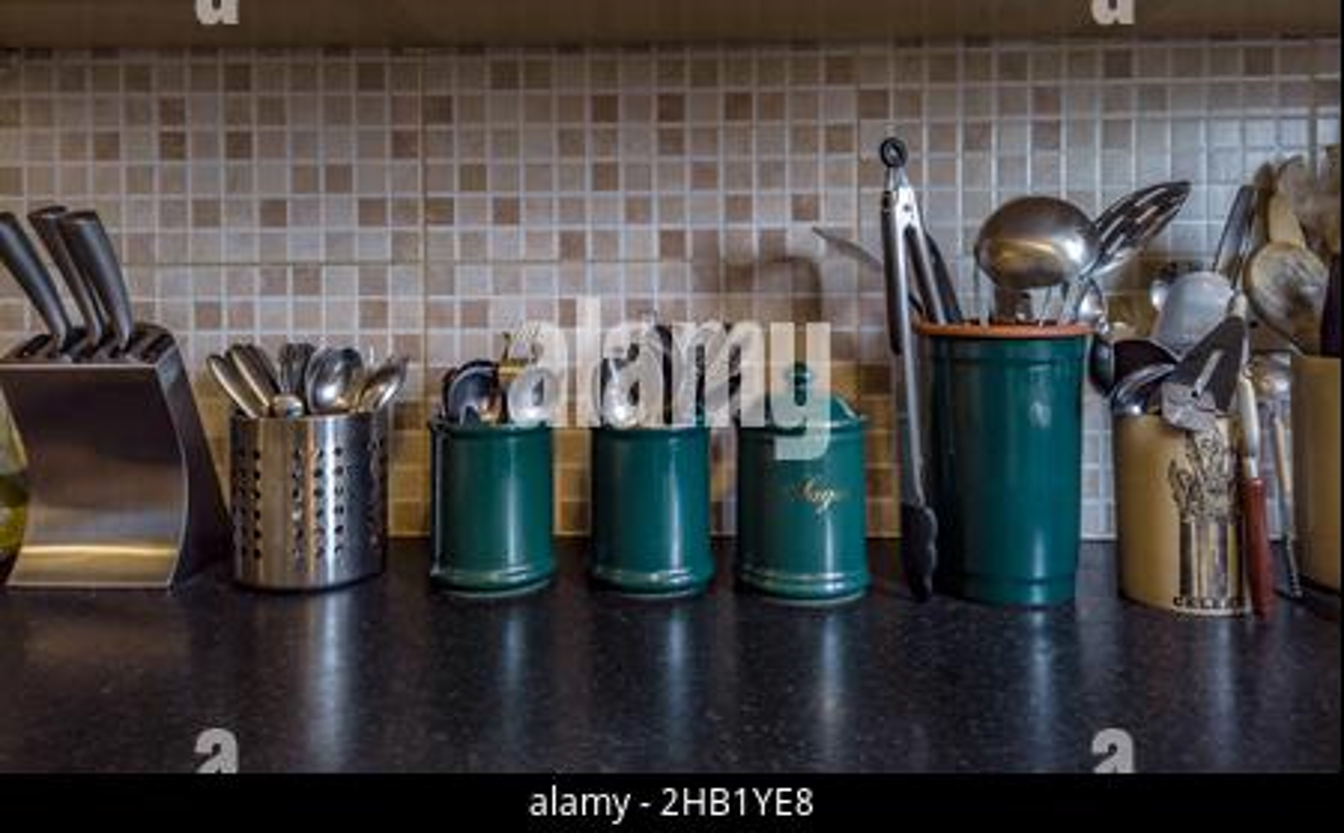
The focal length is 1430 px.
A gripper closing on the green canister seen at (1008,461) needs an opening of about 9.9 centimetres.
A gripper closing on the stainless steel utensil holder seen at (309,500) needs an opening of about 11.1 centimetres.
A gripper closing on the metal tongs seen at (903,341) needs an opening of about 4.7 centimetres.
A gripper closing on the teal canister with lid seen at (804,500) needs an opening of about 8.4 centimetres.
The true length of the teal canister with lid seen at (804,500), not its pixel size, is 15.8 centimetres.
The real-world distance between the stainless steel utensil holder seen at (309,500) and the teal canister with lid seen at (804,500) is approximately 34.1 centimetres.
